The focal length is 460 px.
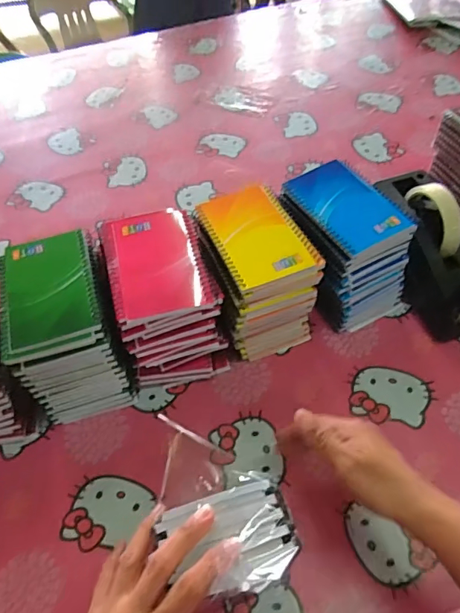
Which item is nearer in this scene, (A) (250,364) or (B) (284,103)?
(A) (250,364)

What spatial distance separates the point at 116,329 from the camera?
1.440 ft

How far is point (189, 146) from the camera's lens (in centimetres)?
80.4

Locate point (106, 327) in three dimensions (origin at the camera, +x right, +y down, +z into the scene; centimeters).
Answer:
(-11.5, 2.0, 43.0)

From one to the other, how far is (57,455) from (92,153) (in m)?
0.527

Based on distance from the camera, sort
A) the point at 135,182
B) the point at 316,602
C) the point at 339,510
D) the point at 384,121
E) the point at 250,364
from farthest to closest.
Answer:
1. the point at 384,121
2. the point at 135,182
3. the point at 250,364
4. the point at 339,510
5. the point at 316,602

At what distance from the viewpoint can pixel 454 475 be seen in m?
0.471

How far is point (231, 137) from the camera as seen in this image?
0.816 meters

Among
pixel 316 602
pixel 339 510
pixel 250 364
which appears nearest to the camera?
pixel 316 602

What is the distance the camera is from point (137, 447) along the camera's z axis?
494mm

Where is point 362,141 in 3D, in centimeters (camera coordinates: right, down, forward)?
(22.8, -28.5, 79.8)

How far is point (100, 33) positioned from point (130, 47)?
5.184 ft

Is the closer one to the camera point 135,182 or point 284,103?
point 135,182

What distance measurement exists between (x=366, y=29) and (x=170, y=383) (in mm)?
938

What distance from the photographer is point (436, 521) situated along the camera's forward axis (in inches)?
12.48

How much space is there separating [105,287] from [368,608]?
37.4cm

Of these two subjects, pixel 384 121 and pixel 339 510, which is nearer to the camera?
pixel 339 510

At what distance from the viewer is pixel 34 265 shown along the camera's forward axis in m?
0.463

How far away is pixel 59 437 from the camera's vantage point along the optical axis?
1.649ft

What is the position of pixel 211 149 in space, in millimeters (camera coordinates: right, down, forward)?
(-31, -270, 796)

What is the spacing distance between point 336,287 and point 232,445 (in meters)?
0.206

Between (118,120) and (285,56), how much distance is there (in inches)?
15.18

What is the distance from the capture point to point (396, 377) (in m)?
0.530
